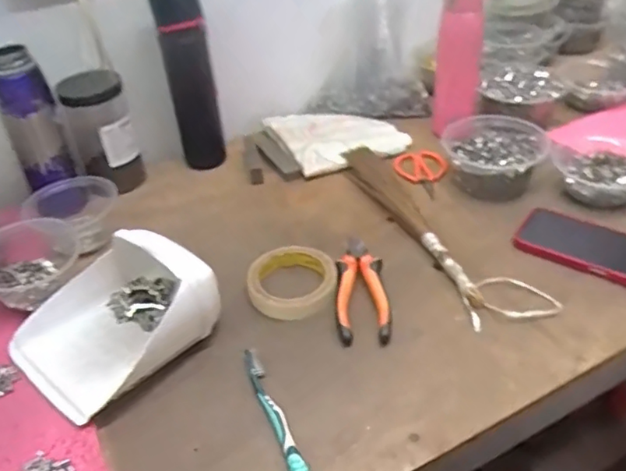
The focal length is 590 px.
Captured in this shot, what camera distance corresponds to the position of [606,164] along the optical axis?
771 millimetres

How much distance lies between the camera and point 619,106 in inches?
36.07

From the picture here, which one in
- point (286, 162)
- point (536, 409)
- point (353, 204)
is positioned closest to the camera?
point (536, 409)

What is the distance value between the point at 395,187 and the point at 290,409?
1.154ft

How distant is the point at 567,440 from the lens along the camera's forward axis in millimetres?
1236

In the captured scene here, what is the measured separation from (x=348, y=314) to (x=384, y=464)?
15.8cm

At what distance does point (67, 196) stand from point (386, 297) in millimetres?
447

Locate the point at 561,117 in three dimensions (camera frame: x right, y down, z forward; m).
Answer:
(0.394, -0.187, 0.933)

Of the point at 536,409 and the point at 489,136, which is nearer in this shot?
the point at 536,409

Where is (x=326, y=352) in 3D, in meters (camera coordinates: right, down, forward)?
(0.014, 0.116, 0.585)

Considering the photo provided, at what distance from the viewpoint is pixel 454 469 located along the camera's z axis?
51.4 cm

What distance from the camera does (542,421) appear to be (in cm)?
55.7

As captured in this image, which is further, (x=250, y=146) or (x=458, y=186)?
(x=250, y=146)

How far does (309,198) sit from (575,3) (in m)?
0.656

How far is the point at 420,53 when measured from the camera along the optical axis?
1.035 metres

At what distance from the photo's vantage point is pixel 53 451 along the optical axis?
503mm

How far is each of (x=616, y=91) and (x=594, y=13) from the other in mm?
249

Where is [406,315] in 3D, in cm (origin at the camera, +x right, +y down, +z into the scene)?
(9.7, 8.3, 61.5)

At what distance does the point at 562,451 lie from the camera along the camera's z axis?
1.228 meters

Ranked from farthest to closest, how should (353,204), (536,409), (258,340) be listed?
(353,204)
(258,340)
(536,409)

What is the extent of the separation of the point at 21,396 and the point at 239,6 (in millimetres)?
572

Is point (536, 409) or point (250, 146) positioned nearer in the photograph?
point (536, 409)

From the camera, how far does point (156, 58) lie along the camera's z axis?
0.785 m
